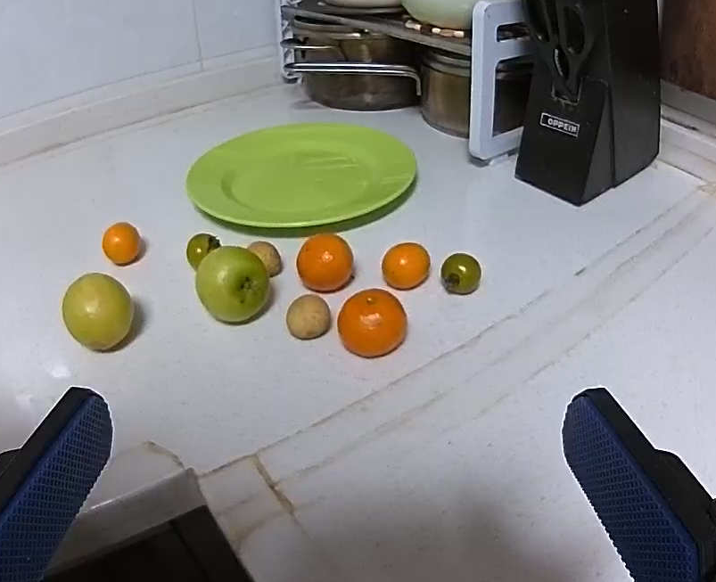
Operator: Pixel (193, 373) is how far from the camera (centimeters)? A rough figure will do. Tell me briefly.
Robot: The camera is 33 cm from pixel (193, 373).
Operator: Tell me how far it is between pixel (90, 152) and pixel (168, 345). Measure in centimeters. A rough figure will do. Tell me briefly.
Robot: About 40 cm apart.
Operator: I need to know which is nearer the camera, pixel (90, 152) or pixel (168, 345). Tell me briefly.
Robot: It's pixel (168, 345).
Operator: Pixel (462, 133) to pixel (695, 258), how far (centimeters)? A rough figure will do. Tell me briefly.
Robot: They're about 30 cm apart.
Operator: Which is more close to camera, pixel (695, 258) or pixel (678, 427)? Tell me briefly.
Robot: Pixel (678, 427), I think.
